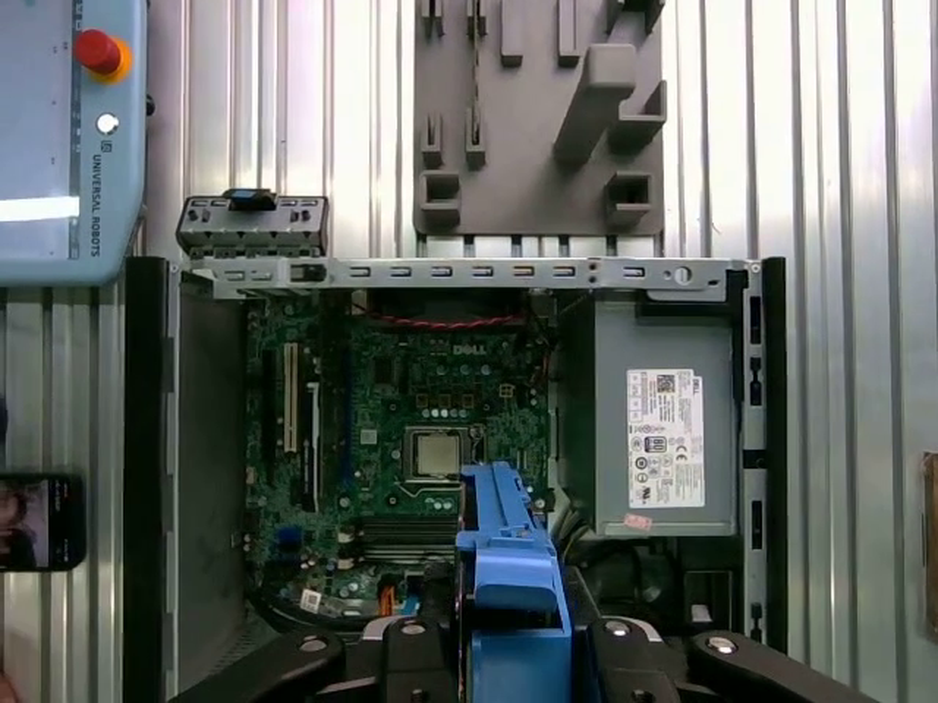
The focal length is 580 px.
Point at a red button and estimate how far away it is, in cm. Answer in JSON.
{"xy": [95, 50], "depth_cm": 42.5}
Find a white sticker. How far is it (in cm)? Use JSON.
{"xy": [666, 396], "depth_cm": 32.4}
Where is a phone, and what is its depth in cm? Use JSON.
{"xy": [44, 533], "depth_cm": 46.6}
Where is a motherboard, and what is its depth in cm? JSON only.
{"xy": [370, 409], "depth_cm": 46.3}
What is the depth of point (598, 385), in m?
0.324
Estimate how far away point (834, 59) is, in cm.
49.0
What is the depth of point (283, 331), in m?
0.465
